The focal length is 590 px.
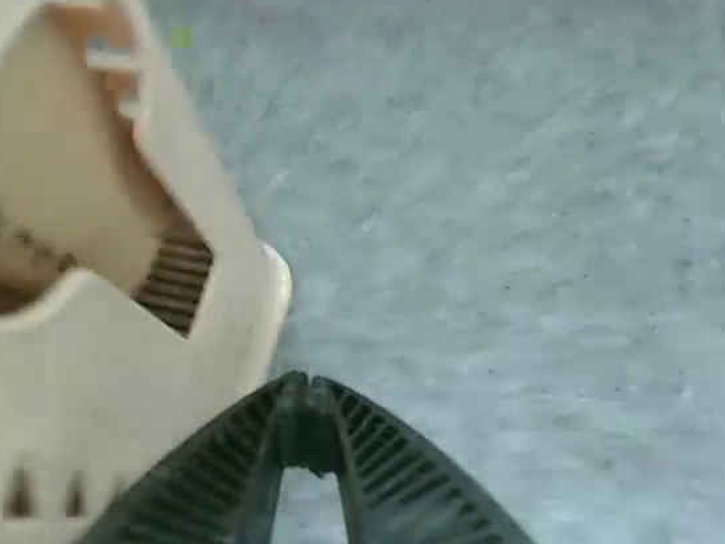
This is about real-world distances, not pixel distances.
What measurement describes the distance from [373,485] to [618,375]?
11.6 centimetres

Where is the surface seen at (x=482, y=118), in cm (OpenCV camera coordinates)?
(4.3, -5.6, 21.7)

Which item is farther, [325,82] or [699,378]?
[325,82]

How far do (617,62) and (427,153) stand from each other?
78 mm

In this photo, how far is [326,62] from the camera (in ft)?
0.762

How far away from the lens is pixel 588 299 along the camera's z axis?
0.190 meters

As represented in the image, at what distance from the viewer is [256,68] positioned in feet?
0.774

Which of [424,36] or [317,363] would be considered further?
[424,36]

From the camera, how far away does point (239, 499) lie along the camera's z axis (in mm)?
90

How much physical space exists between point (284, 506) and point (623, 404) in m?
0.105

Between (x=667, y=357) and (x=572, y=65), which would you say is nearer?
(x=667, y=357)

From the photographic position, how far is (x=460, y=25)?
9.19 inches

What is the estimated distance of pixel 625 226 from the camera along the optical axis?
0.647ft

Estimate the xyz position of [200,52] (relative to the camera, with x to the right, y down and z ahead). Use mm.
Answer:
(-66, -89, 243)

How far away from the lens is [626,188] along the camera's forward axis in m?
0.202

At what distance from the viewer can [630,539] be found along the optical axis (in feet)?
0.539

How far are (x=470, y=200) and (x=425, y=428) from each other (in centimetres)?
7.9

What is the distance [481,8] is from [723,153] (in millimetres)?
103

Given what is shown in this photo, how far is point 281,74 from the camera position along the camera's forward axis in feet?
0.764

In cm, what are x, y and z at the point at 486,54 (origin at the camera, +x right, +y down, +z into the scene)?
(4.7, -8.2, 22.7)

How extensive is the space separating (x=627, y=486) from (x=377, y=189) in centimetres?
12.1
